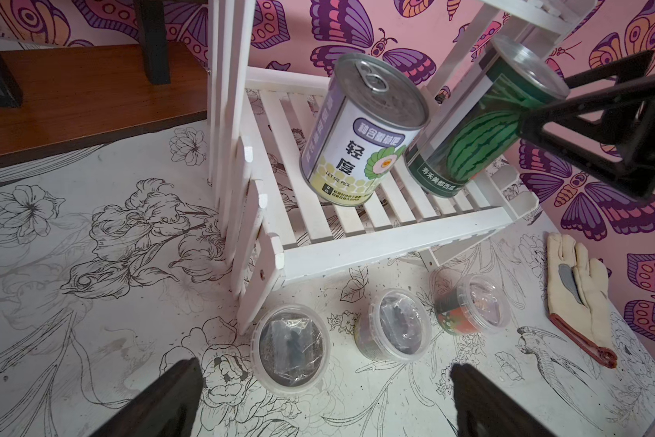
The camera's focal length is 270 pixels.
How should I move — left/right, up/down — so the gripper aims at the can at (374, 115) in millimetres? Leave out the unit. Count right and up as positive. +29, +71
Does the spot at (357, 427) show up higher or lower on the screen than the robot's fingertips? lower
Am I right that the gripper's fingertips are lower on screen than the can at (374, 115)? yes
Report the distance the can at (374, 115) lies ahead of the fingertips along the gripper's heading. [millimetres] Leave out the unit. 113
